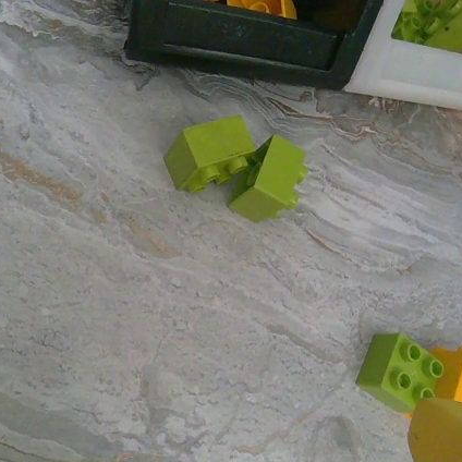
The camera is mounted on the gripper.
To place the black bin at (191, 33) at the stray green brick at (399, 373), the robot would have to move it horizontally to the right in the image.
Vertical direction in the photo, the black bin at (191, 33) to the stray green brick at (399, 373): down.
